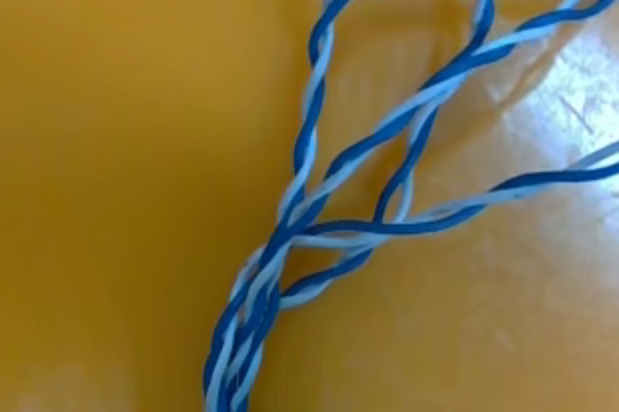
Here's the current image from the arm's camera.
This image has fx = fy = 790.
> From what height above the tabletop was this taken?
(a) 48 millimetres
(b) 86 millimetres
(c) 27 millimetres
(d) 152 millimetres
b
